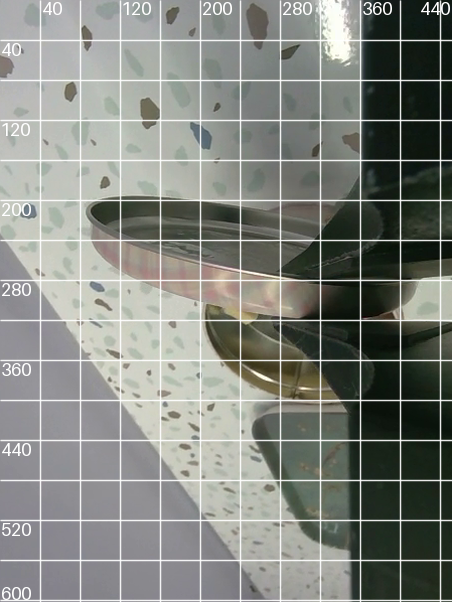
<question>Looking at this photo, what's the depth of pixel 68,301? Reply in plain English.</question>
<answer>It's about 41.4 centimeters away.</answer>
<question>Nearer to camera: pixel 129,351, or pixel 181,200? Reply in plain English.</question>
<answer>Pixel 181,200 is nearer.</answer>
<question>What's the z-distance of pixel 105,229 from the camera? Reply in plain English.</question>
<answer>14.0 centimeters from the camera.</answer>
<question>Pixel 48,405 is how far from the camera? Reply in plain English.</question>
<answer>45.4 centimeters, roughly.</answer>
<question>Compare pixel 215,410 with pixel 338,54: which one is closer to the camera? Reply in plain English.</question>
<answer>The nearer one is pixel 338,54.</answer>
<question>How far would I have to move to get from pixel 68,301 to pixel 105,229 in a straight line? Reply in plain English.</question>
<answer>Approximately 30.0 centimeters.</answer>
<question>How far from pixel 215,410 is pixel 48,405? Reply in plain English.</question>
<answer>Close to 19.0 centimeters.</answer>
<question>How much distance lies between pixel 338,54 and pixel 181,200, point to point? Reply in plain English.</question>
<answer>11.9 centimeters or so.</answer>
